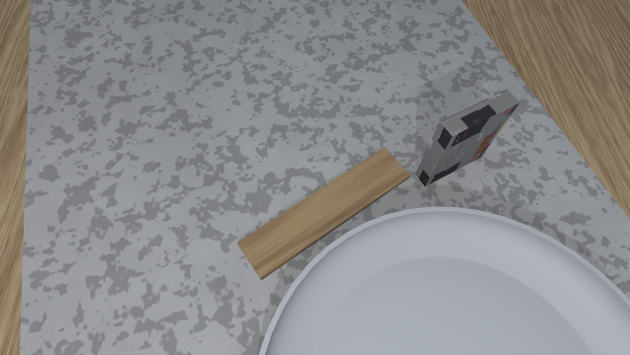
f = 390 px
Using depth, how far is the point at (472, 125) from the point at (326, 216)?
10 centimetres
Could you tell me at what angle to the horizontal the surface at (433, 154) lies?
90°
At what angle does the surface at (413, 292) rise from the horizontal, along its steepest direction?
0°
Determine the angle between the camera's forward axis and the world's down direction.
29°
